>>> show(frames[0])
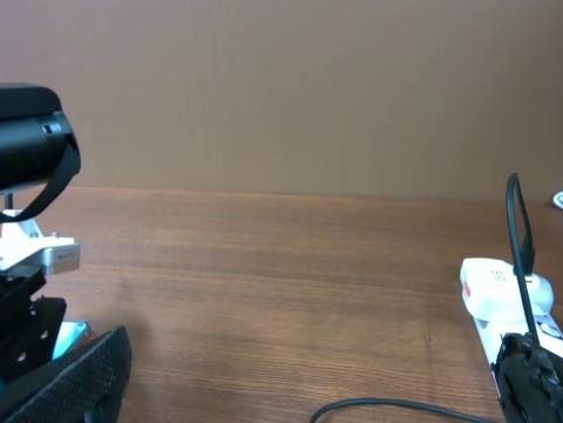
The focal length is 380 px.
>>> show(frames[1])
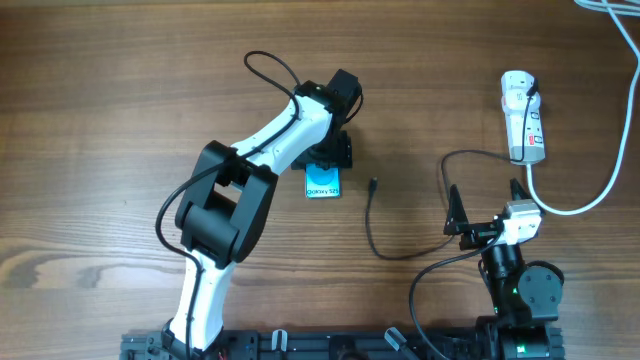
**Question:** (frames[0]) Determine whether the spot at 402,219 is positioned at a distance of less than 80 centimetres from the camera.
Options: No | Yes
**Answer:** Yes

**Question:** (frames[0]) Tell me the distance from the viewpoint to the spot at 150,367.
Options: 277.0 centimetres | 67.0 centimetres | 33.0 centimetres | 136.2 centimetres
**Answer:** 33.0 centimetres

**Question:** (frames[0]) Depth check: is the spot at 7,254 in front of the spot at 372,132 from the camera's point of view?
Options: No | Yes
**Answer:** Yes

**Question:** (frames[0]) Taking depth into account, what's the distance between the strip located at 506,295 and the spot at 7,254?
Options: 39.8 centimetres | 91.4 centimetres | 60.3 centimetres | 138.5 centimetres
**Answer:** 39.8 centimetres

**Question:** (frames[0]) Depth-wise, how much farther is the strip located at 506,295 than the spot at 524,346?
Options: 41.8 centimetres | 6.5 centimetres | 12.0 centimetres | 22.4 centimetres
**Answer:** 22.4 centimetres

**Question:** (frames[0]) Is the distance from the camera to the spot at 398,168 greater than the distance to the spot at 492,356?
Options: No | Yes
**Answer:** Yes

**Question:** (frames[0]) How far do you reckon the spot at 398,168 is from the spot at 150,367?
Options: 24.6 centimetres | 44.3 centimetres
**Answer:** 44.3 centimetres

